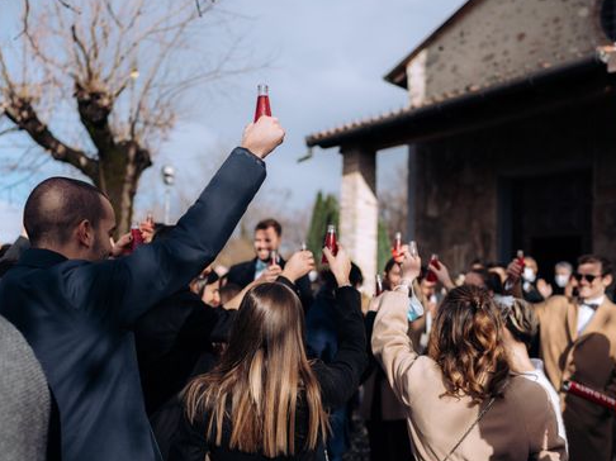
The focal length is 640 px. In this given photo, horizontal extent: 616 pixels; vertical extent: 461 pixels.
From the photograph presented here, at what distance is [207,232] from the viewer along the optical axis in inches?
66.8

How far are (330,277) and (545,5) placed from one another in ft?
30.5

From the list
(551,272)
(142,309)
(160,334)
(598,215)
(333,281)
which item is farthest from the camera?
(551,272)

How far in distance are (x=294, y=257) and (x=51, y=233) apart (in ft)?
3.65

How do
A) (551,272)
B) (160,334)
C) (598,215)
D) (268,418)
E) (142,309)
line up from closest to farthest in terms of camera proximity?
(142,309), (268,418), (160,334), (598,215), (551,272)

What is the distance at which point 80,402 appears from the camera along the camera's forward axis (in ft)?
5.54

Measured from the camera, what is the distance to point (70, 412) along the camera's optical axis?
5.50 ft

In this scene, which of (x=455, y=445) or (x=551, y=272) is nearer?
(x=455, y=445)

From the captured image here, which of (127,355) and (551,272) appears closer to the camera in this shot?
(127,355)

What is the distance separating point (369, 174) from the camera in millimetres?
11365

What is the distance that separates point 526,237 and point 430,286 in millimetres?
6292

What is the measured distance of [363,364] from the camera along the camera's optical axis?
2.52m

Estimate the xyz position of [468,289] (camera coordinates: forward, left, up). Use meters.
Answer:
(2.40, -0.60, -0.22)

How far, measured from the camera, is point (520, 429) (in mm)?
2186

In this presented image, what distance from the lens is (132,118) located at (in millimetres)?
9439

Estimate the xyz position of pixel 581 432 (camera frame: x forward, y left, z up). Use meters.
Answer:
(4.21, -1.82, -1.35)

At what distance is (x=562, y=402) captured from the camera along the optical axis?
4428 millimetres

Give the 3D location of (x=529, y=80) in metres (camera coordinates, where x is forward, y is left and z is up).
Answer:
(8.20, -2.83, 1.92)

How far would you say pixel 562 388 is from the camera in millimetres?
4370

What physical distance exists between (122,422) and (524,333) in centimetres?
189

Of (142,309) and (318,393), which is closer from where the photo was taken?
(142,309)

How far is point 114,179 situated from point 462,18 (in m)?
7.15

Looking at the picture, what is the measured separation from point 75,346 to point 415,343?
3.52 metres
